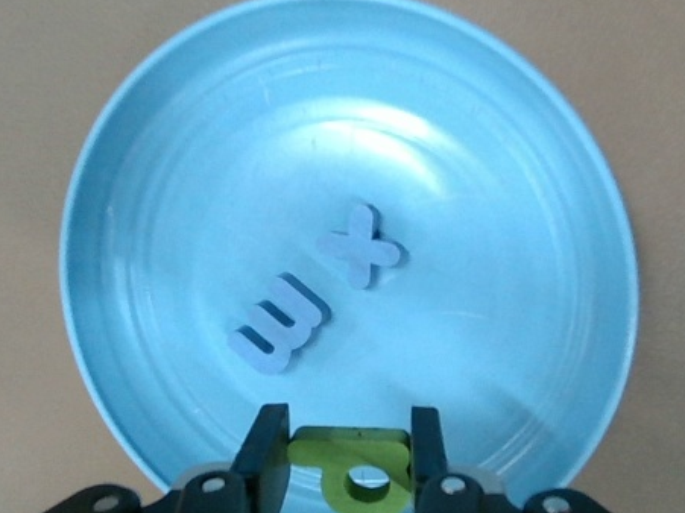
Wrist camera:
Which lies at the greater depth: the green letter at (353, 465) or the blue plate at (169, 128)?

blue plate

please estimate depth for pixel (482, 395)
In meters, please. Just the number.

0.209

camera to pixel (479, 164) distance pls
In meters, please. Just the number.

0.192

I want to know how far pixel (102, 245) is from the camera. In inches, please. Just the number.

8.8

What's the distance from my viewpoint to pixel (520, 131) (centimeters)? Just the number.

18.1

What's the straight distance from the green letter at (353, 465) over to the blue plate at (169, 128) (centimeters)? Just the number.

13.3

